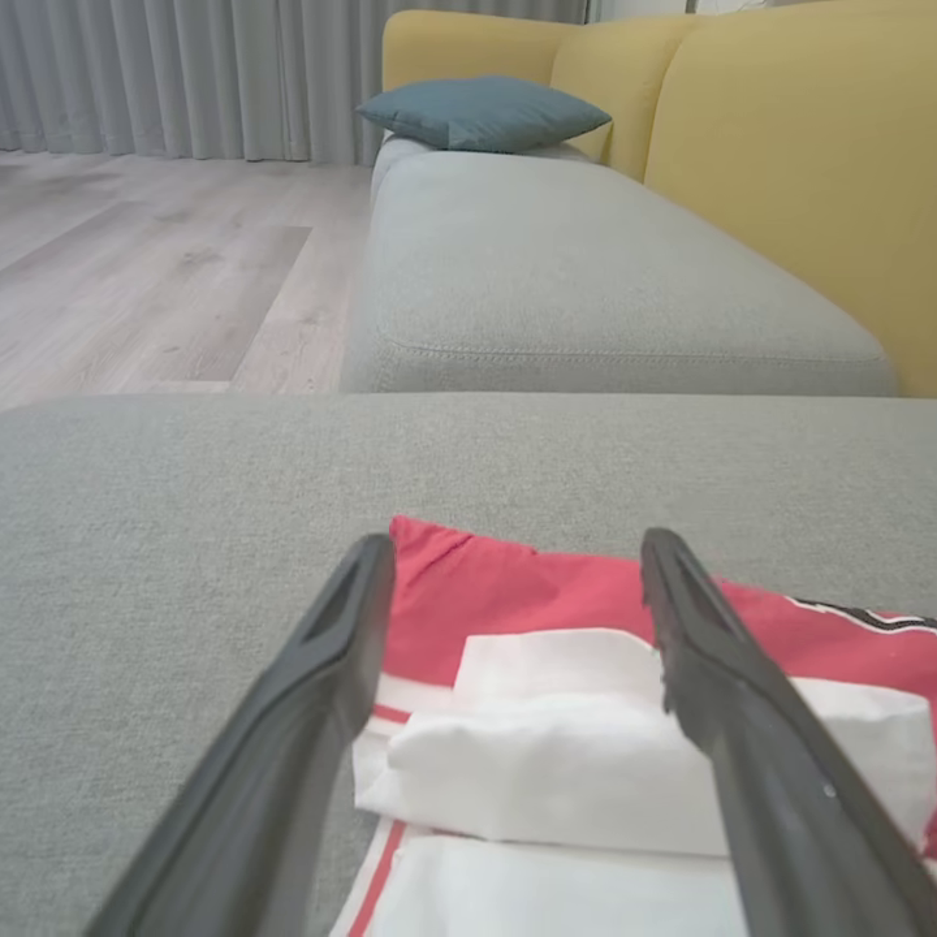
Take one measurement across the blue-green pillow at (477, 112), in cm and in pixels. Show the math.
Real span ~ 63.3 cm
Edges: (362, 106), (608, 120)
Apparent span = sqrt((608 - 362)**2 + (120 - 106)**2) = 246 px
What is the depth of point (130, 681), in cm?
20.4
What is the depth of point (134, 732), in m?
0.189
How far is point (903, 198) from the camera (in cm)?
69.0
